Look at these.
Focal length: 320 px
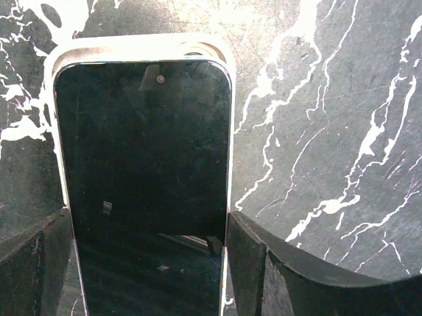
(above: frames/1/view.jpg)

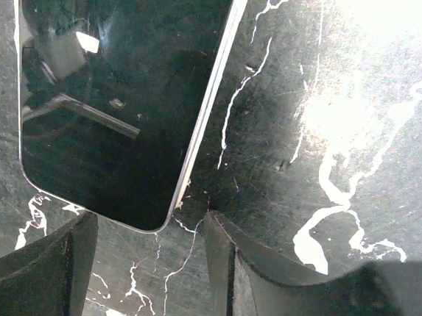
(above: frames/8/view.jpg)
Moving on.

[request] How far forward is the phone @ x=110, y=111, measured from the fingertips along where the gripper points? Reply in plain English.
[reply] 9 millimetres ahead.
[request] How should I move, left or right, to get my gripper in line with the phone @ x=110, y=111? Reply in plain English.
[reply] Going by the photo, left.
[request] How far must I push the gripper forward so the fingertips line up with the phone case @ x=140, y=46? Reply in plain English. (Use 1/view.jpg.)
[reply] 35 millimetres ahead.
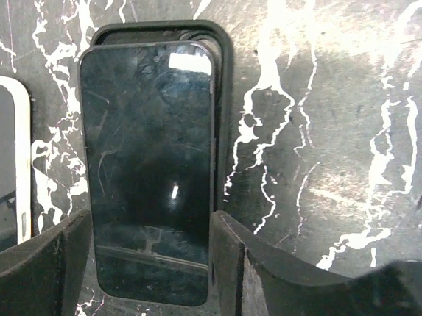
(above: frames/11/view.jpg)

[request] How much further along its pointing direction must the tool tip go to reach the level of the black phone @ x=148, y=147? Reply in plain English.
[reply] 38 millimetres forward.
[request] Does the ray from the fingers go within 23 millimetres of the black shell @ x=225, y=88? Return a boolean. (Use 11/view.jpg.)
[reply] False
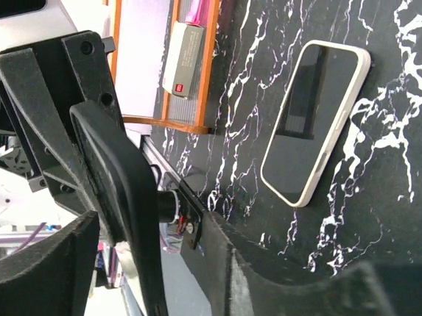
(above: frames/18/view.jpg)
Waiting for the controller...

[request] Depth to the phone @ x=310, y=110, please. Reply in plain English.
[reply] Close to 298 millimetres.
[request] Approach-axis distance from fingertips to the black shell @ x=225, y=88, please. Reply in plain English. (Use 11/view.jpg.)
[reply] The black shell @ x=225, y=88: 49 millimetres.
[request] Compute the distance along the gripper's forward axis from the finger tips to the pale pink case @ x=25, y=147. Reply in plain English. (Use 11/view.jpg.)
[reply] 67 millimetres in the pointing direction.
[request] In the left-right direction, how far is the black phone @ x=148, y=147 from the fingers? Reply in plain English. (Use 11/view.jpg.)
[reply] For the black phone @ x=148, y=147: 1 millimetre to the left.
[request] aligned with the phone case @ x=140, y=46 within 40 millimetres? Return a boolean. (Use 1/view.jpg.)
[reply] False
